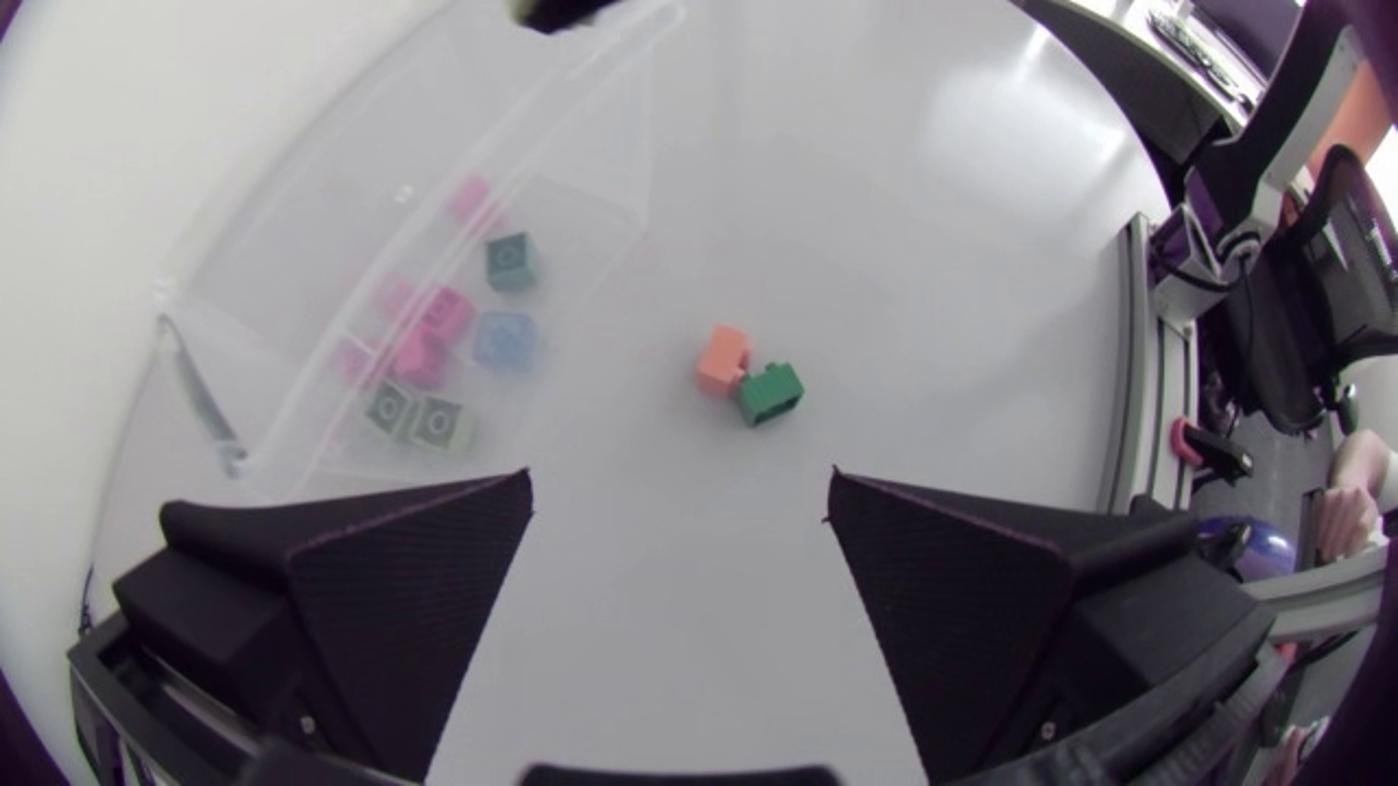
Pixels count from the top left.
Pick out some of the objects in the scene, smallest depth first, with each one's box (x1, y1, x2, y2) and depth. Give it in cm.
1. pink toy block: [334, 341, 387, 389], 12.9 cm
2. pink toy block: [376, 277, 415, 321], 13.4 cm
3. pink toy block: [448, 177, 489, 223], 14.5 cm
4. pink toy block: [393, 327, 446, 389], 18.8 cm
5. pink toy block: [419, 286, 476, 341], 20.4 cm
6. teal toy block: [487, 231, 535, 293], 23.5 cm
7. green toy block: [734, 362, 804, 428], 26.3 cm
8. pink toy block: [695, 325, 751, 397], 27.0 cm

